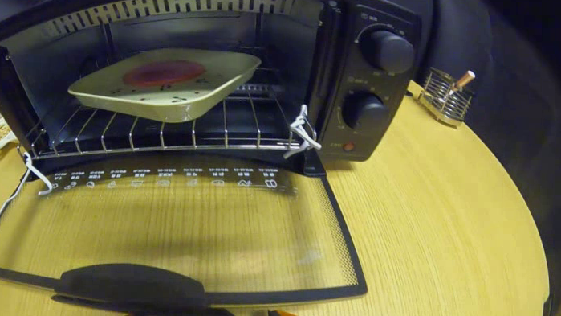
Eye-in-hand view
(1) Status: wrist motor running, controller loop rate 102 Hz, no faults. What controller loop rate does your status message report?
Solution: The controller loop rate is 102 Hz.
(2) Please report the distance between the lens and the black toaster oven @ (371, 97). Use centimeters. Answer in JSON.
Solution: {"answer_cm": 19.5}
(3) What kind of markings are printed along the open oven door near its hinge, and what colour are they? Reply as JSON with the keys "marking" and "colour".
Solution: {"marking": "a row of small icons and text", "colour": "white"}
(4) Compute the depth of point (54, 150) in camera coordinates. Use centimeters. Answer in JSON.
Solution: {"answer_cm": 17.6}
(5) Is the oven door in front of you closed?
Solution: No, it's open.
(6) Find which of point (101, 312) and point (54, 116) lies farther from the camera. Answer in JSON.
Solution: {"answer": "point (54, 116)"}
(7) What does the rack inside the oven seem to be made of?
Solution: Metal wire
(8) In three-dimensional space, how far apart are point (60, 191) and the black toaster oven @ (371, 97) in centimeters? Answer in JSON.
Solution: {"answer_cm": 29.1}
